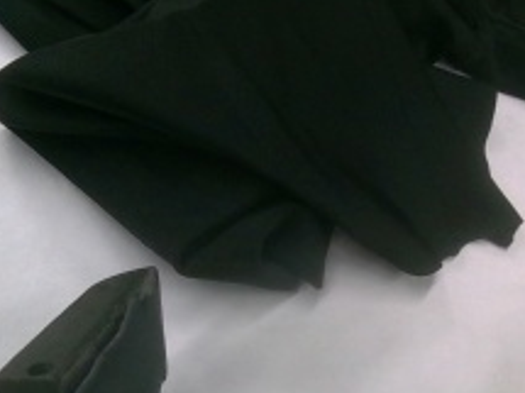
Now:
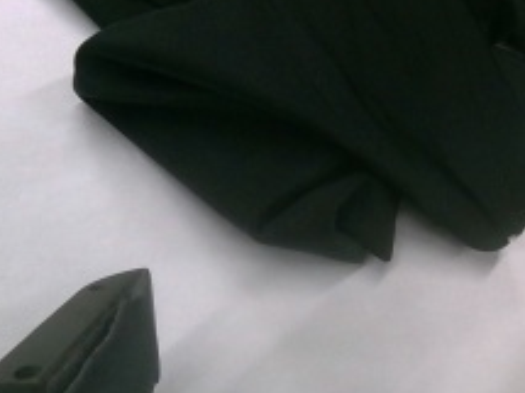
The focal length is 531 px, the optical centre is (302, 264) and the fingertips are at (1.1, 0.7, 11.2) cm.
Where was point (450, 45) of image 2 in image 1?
[382, 69]
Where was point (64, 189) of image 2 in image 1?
out of view
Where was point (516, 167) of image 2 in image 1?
[452, 188]
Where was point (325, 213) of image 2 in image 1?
[253, 243]
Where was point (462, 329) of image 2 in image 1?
[397, 354]
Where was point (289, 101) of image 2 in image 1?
[215, 130]
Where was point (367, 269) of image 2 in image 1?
[300, 297]
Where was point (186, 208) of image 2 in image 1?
[112, 240]
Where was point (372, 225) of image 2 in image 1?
[302, 254]
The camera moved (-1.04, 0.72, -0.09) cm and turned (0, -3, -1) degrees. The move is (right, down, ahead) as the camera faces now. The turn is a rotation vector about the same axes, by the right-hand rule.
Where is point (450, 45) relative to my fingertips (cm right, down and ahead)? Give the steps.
Match in image 1: (382, 69)
Lens distortion: small
Corrected for the turn = (382, 69) rotated by (0, 3, 1) degrees = (414, 69)
Disparity in x = 414 − 450 = -36 px
Pixels from centre = 414 − 302 = 112 px
Depth = (focal length × move right − pixels from centre × move ahead) / disparity = (531 × (-1.04) − 112 × (-0.09)) / (-36) = (-552.24 − (-10.08)) / (-36) = -542.16 / (-36) = 15.1 cm
Right of the camera = (x − centre x) × depth / focal length = (450 − 302) × 15.1 / 531 = 4.2 cm
Down from the camera = (y − centre y) × depth / focal length = (45 − 264) × 15.1 / 531 = -6.2 cm
Offset = (right, down, depth) − fingertips = (4.2, -6.2, 15.1) − (1.1, 0.7, 11.2) = (3.1, -6.9, 3.9) cm
Between the fingers? no
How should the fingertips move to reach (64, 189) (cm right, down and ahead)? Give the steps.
Match in image 1: out of view, so can't triangulate
Depth ≈ 13.2 cm
Right of the camera = (x − centre x) × depth / focal length = (64 − 302) × 13.2 / 531 = -5.9 cm
Down from the camera = (y − centre y) × depth / focal length = (189 − 264) × 13.2 / 531 = -1.9 cm
Offset = (right, down, depth) − fingertips = (-5.9, -1.9, 13.2) − (1.1, 0.7, 11.2) = (-7.0, -2.6, 2.0) cm
Between the fingers? no
